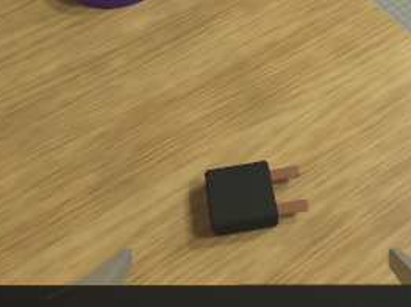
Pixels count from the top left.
Input: Would you say the point at (19,86) or the point at (347,147) is farther from the camera?
Output: The point at (19,86).
Input: Give the depth of the charger at (247,197) relative to the camera. Answer in m.
Output: 0.238 m.
Input: How far is the point at (328,263) from me, looking through this camera (m)?
Output: 0.236 m.
